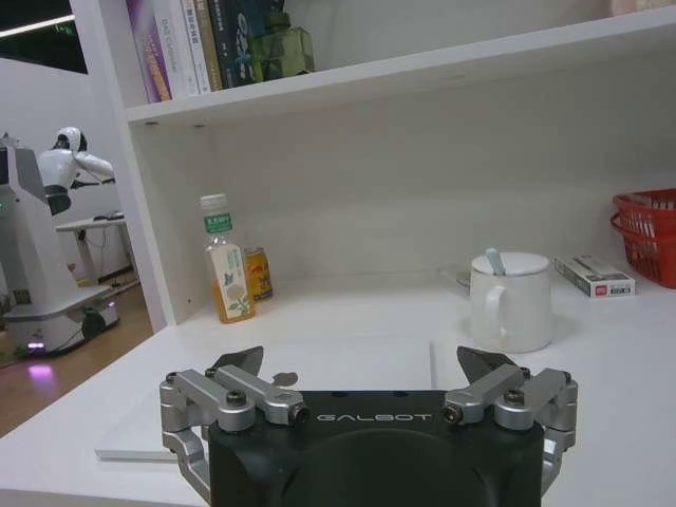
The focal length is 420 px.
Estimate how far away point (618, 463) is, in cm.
29.7
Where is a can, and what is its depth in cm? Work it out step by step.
Position in the image: (259, 274)
Opposite edges: (254, 249), (262, 299)
Apparent size = √((262 − 254)² + (299 − 249)²) = 51 px
Physical size ≈ 9.2 cm
Distance from the camera = focal length × physical size / apparent size = 420 × 9.2 / 51 = 75.8 cm
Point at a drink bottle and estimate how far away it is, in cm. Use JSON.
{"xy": [228, 271], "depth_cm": 64.6}
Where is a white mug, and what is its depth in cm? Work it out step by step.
Position in the image: (510, 300)
Opposite edges: (511, 252), (511, 352)
Apparent size = 352 − 252 = 100 px
Physical size ≈ 11.6 cm
Distance from the camera = focal length × physical size / apparent size = 420 × 11.6 / 100 = 48.7 cm
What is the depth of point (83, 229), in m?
3.390
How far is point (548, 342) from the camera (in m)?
0.471
